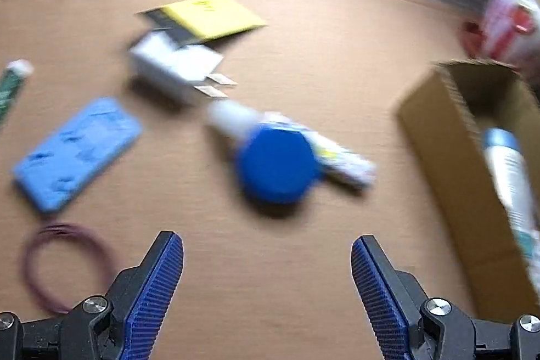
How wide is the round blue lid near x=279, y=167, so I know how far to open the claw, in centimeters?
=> roughly 4.6 cm
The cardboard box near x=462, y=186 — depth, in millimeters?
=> About 224 mm.
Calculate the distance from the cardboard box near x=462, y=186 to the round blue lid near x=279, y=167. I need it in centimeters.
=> approx 14.2 cm
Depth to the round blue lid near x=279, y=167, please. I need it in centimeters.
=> I'd say 20.1 cm.
